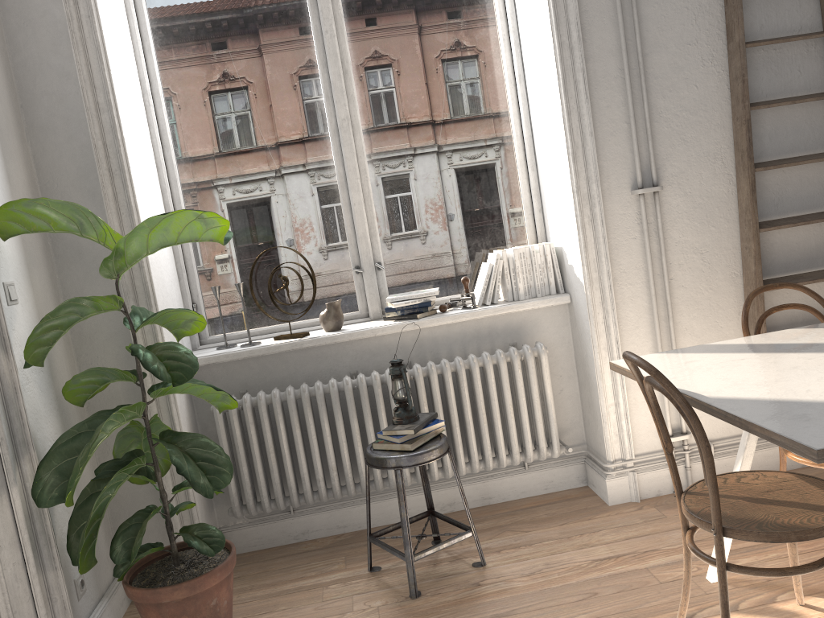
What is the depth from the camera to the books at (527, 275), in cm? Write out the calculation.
Edge pixels: (524, 246), (530, 298)
Physical size across the line of sight ≈ 25.3 cm
Size in pixels = sqrt((530 - 524)^2 + (298 - 246)^2) = 52 px
Focal length ≈ 710 px
Distance from the camera = focal length * physical size / size in pixels = 710 * 25.3 / 52 = 345.4 cm
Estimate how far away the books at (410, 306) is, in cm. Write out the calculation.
Edge pixels: (386, 312), (434, 301)
Physical size across the line of sight ≈ 23.5 cm
Size in pixels = sqrt((434 - 386)^2 + (312 - 301)^2) = 49 px
Distance from the camera = focal length * physical size / size in pixels = 710 * 23.5 / 49 = 340.5 cm
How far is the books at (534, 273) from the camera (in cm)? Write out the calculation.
Edge pixels: (532, 244), (535, 297)
Physical size across the line of sight ≈ 25.1 cm
Size in pixels = sqrt((535 - 532)^2 + (297 - 244)^2) = 53 px
Distance from the camera = focal length * physical size / size in pixels = 710 * 25.1 / 53 = 336.2 cm
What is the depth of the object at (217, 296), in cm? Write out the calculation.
Edge pixels: (220, 285), (226, 349)
Physical size across the line of sight ≈ 29.5 cm
Size in pixels = sqrt((226 - 220)^2 + (349 - 285)^2) = 64 px
Distance from the camera = focal length * physical size / size in pixels = 710 * 29.5 / 64 = 327.3 cm
